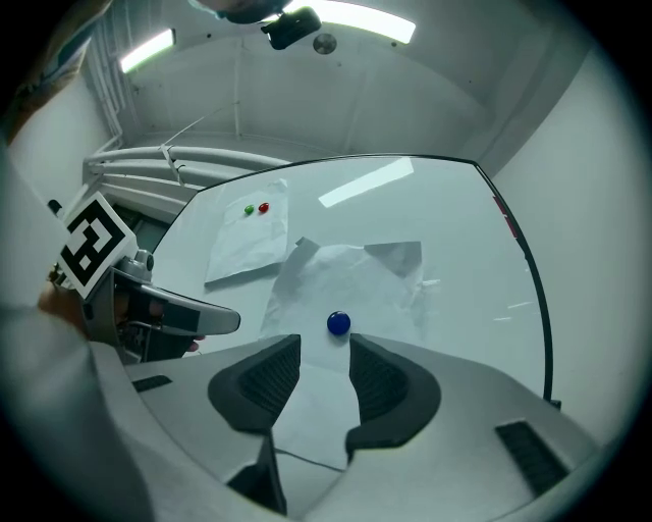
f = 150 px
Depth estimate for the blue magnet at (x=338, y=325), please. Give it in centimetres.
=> About 17.7 cm.
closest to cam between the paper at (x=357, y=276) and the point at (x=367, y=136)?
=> The paper at (x=357, y=276) is closer to the camera.
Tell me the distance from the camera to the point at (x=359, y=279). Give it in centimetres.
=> Somewhere near 20.9 cm.
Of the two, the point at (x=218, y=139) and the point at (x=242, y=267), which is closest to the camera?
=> Looks like the point at (x=242, y=267).
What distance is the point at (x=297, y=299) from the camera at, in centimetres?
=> 21.4 cm or so.
